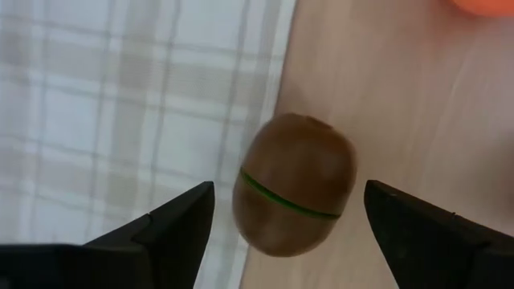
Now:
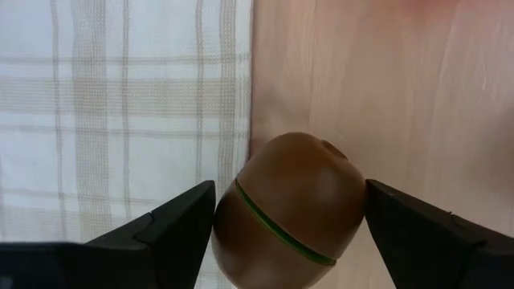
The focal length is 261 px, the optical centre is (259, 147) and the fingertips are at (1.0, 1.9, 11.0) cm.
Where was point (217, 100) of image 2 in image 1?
[248, 91]
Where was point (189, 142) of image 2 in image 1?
[218, 124]
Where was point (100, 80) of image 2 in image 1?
[146, 59]
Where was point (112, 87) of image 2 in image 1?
[155, 67]
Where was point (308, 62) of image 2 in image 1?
[334, 68]
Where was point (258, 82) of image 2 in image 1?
[287, 79]
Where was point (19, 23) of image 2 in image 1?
out of view
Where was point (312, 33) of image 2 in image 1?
[342, 44]
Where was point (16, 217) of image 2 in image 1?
[50, 169]
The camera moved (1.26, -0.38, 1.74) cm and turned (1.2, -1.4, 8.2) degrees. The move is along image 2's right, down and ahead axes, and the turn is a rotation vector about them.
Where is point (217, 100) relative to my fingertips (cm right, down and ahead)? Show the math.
Match in image 1: (248, 91)
Lens distortion: small
Without the rotation = (248, 91) rotated by (-1.2, 1.4, -8.2) degrees = (247, 98)
Disparity in x = 247 - 217 = 30 px
Pixels from centre = 247 - 259 = -12 px
Depth = (focal length * move right - pixels from centre * move ahead) / disparity = (261 * 1.26 - (-12) * 1.74) / 30 = (328.86 - (-20.88)) / 30 = 349.74 / 30 = 11.7 cm
Right of the camera = (x - centre x) * depth / focal length = (217 - 259) * 11.7 / 261 = -1.9 cm
Down from the camera = (y - centre y) * depth / focal length = (100 - 147) * 11.7 / 261 = -2.1 cm
Offset = (right, down, depth) - fingertips = (-1.9, -2.1, 11.7) - (1.0, 1.9, 11.0) = (-2.9, -4.0, 0.7) cm
Is that point where the fingertips would close? no
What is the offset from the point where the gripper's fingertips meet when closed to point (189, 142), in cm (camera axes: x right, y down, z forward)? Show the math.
Match in image 1: (218, 124)
Lens distortion: small
Without the rotation = (218, 124) rotated by (-1.2, 1.4, -8.2) degrees = (222, 135)
Disparity in x = 222 - 189 = 33 px
Pixels from centre = 222 - 259 = -37 px
Depth = (focal length * move right - pixels from centre * move ahead) / disparity = (261 * 1.26 - (-37) * 1.74) / 33 = (328.86 - (-64.38)) / 33 = 393.24 / 33 = 11.9 cm
Right of the camera = (x - centre x) * depth / focal length = (189 - 259) * 11.9 / 261 = -3.2 cm
Down from the camera = (y - centre y) * depth / focal length = (142 - 147) * 11.9 / 261 = -0.2 cm
Offset = (right, down, depth) - fingertips = (-3.2, -0.2, 11.9) - (1.0, 1.9, 11.0) = (-4.2, -2.1, 0.9) cm
Is that point where the fingertips would close? no
